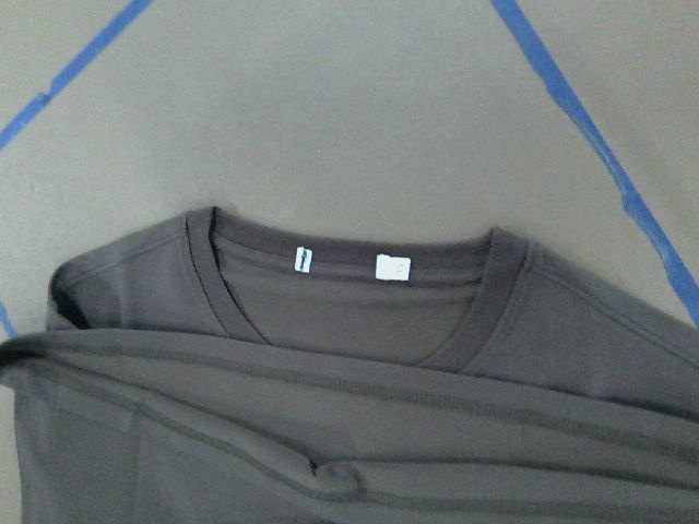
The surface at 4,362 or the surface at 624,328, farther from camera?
the surface at 4,362
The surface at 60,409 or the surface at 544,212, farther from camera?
the surface at 60,409
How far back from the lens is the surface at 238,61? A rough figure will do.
302 millimetres
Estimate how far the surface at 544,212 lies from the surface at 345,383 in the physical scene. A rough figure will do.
149 millimetres
